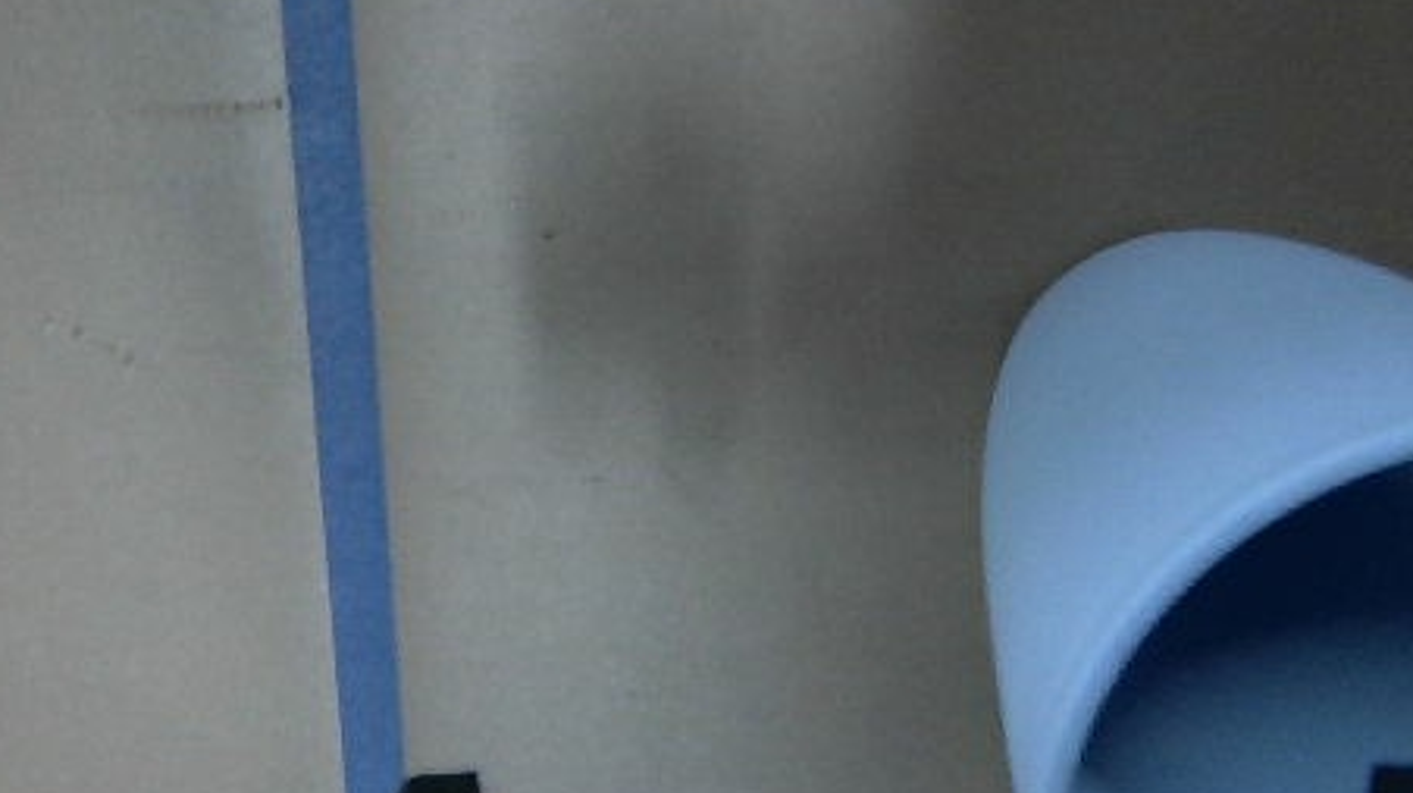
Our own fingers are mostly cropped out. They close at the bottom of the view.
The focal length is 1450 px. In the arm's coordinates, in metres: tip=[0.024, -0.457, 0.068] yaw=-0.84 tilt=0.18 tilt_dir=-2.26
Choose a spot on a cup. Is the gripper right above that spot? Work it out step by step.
Cup: pixel (1220, 418)
Where the gripper would land: (885, 502)
Offset right in the picture ~ 0.026 m
Offset up in the picture ~ 0.048 m
Picture right, in the arm's axes = (cos(yaw), sin(yaw)) = (cos(-0.84), sin(-0.84)) = (0.667, -0.745)
Picture up, in the arm's axes = (-sin(yaw), cos(yaw)) = (0.745, 0.667)
Move = offset right * picture right + offset up * picture up = 0.026 * (0.667, -0.745) + 0.048 * (0.745, 0.667) = (0.053, 0.013) m
Goal = tip + move = (0.024, -0.457) + (0.053, 0.013) = (0.077, -0.444) m
Length of the move = sqrt(0.053**2 + 0.013**2) = 0.055 m
Lined up (within 0.02 m)? 0.055 >= 0.02, so no
